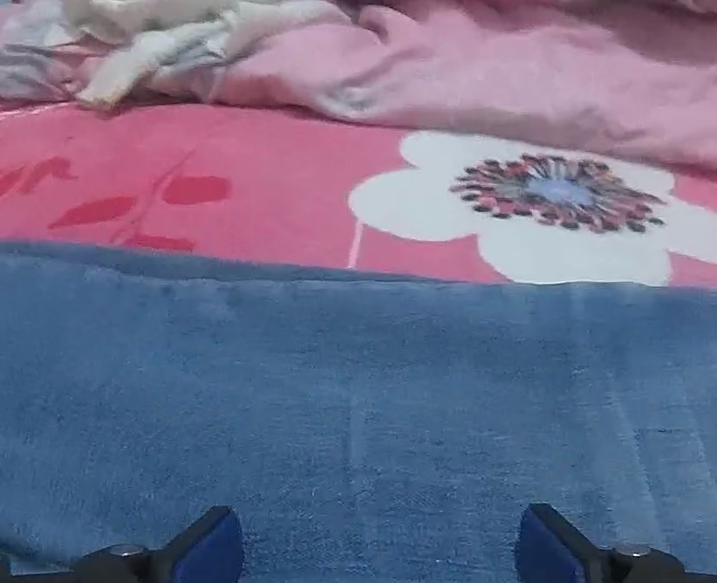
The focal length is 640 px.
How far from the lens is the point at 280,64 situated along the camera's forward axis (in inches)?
21.16

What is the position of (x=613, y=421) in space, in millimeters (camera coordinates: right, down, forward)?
(77, 38, 184)

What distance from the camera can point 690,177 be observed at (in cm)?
43.1

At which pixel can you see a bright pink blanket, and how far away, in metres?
(249, 175), 0.428 metres

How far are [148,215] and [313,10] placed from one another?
12.75 inches

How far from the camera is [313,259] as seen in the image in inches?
12.78

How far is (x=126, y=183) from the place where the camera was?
423 mm

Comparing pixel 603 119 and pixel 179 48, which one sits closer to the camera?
pixel 603 119

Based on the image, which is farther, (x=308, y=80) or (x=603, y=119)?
(x=308, y=80)

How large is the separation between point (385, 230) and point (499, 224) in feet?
0.20

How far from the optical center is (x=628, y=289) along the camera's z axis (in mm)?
231

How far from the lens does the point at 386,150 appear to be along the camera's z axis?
46.0 centimetres

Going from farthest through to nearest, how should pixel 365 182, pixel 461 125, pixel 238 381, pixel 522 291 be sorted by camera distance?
pixel 461 125 → pixel 365 182 → pixel 522 291 → pixel 238 381

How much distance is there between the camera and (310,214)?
0.37 m

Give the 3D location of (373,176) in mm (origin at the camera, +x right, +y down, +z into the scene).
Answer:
(10, -74, 419)

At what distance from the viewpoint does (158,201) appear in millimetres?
398

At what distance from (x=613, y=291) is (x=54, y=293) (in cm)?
21.0

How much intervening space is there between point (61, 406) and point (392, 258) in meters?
0.18
